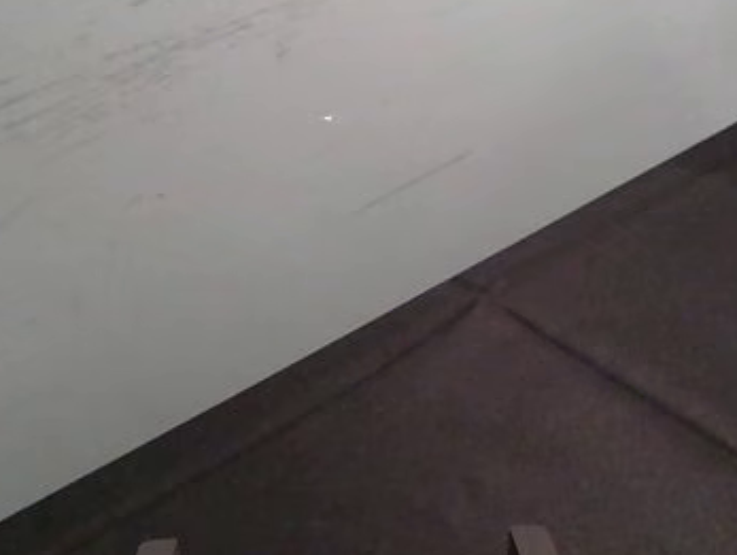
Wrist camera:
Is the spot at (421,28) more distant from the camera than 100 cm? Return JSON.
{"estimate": false}
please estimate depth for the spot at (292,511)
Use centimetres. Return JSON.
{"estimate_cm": 44.6}
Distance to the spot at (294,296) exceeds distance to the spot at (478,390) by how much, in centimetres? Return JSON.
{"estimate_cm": 26.0}
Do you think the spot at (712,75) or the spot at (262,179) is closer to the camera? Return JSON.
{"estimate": "spot at (262,179)"}
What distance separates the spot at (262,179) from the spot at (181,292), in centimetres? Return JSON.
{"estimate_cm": 11.6}
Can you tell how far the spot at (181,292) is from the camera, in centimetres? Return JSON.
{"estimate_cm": 69.9}
